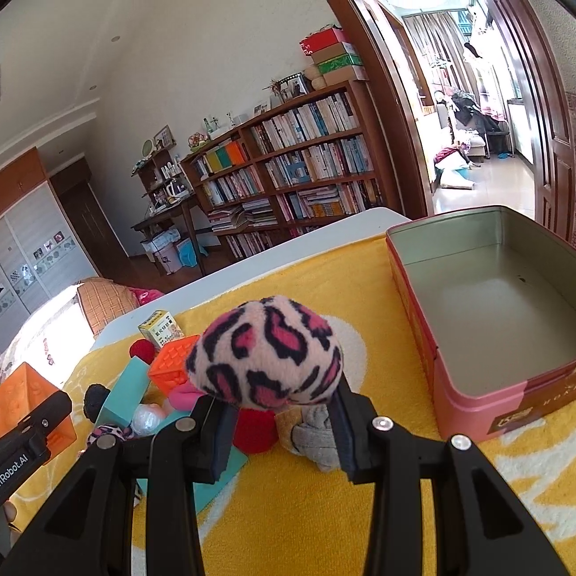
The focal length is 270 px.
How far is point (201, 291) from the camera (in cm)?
55.2
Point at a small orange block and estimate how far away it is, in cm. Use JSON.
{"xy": [166, 372], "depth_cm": 25.2}
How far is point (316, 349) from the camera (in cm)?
8.3
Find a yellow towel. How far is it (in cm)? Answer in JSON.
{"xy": [286, 516], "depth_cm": 14.0}
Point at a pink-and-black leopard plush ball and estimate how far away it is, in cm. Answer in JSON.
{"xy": [266, 355], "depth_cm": 7.7}
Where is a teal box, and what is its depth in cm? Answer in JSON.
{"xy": [126, 395], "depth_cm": 24.0}
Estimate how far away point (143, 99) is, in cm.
200.7
